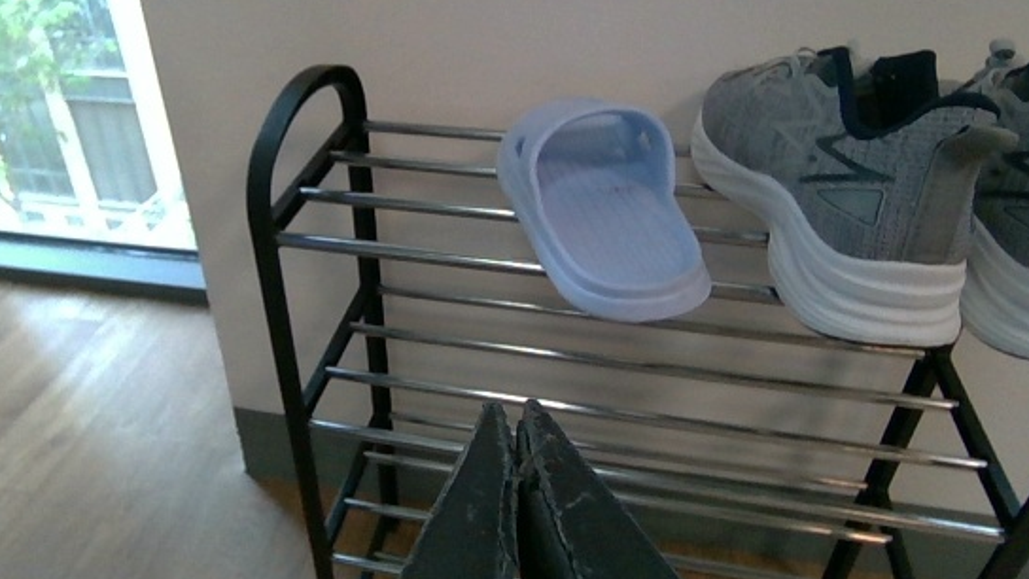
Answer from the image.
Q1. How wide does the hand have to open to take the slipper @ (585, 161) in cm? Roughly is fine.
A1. approx. 9 centimeters

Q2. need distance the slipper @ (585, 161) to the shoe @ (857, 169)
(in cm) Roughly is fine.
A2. approx. 18 centimeters

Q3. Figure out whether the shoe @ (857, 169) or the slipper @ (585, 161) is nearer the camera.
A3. the shoe

